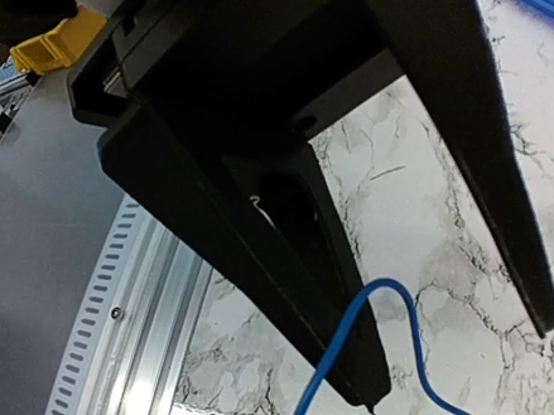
What's the depth of point [335, 308] in this frame in centimetres?
Answer:
9.2 cm
What's the depth of point [458, 352] in this frame in centimetres?
Answer:
23.0 cm
What's the depth of point [119, 352] in this frame in centimetres?
Answer:
31.4 cm
